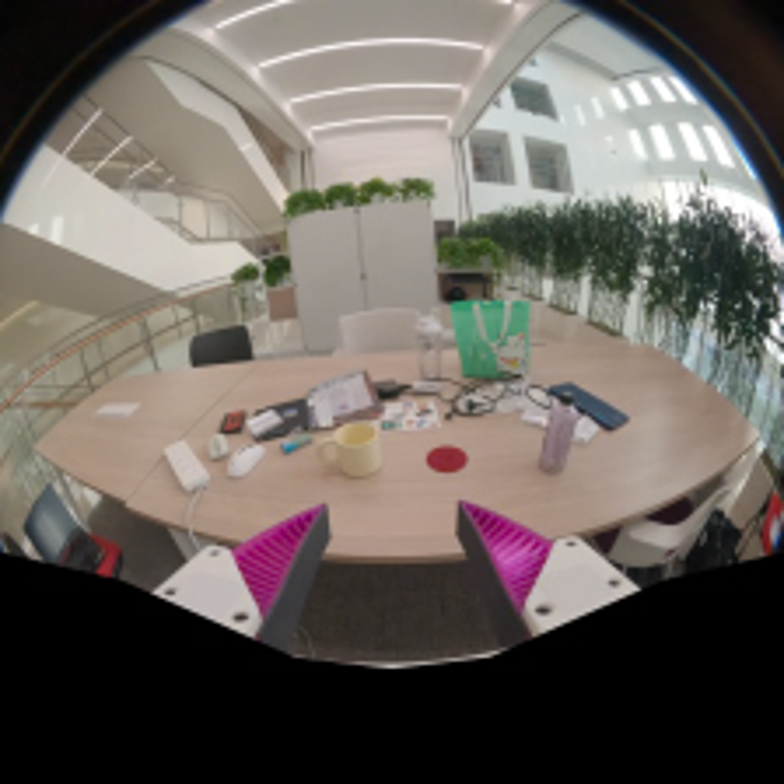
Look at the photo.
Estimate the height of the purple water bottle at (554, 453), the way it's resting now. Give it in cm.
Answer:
16.0 centimeters
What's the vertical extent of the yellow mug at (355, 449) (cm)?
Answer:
8.2 centimeters
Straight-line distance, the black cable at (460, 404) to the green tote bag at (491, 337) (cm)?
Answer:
26.3 centimeters
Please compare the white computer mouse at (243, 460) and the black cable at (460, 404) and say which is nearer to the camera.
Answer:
The white computer mouse
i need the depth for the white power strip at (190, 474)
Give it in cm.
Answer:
59.1 centimeters
